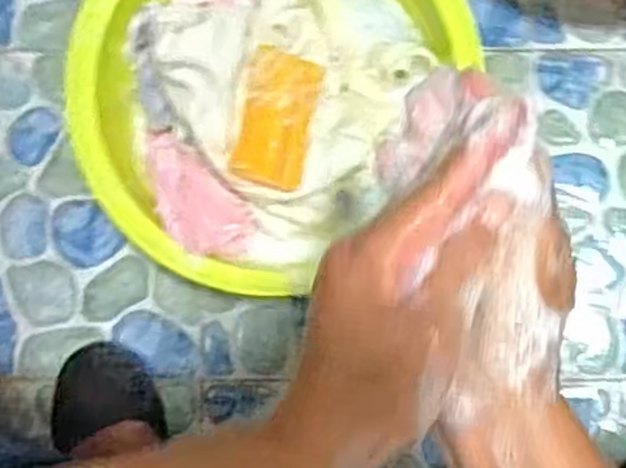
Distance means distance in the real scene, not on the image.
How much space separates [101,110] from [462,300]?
18.53 inches

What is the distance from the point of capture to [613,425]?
0.704m

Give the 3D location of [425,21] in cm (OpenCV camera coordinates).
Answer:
(9.2, -16.7, 67.4)

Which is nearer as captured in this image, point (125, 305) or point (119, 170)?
point (119, 170)

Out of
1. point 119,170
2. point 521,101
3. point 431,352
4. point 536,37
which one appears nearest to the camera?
point 431,352

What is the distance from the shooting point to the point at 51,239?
779 mm

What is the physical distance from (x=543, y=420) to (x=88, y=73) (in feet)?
1.653

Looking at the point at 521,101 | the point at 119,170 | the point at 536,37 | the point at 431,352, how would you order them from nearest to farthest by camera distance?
the point at 431,352
the point at 521,101
the point at 119,170
the point at 536,37

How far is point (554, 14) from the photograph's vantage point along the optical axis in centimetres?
75.3

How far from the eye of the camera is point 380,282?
0.292 meters

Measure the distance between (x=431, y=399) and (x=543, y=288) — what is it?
60 millimetres

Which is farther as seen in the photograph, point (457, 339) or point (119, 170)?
point (119, 170)

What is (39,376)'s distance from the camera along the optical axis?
76.8cm

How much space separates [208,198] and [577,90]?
0.341 m

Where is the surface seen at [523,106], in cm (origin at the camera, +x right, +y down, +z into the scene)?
(8.4, -5.0, 32.5)

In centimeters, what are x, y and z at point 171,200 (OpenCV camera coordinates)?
(-10.8, -2.4, 66.9)

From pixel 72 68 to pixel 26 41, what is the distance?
150 millimetres

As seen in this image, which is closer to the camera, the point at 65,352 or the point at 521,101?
the point at 521,101

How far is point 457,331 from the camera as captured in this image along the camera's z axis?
28.5 cm

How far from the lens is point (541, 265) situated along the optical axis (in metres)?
0.300

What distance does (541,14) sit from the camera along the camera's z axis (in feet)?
2.471

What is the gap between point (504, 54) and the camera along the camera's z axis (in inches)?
29.61

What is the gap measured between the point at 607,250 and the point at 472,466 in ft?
1.584
